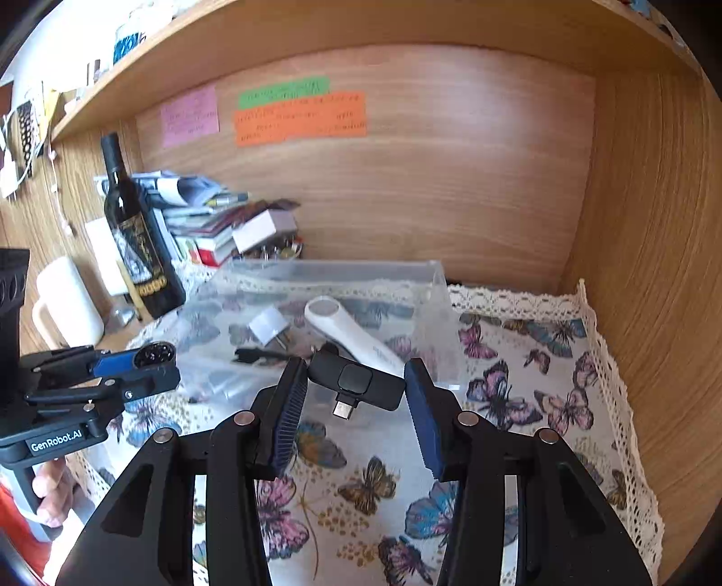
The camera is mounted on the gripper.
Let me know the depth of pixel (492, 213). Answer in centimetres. ~33.5 cm.
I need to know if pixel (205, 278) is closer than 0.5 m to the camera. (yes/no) Yes.
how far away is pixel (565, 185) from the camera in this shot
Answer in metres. ~0.272 m.
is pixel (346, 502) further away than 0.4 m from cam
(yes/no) No.
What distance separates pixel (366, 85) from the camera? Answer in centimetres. ~27.5 cm.
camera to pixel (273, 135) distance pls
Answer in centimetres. ~34.2 cm.
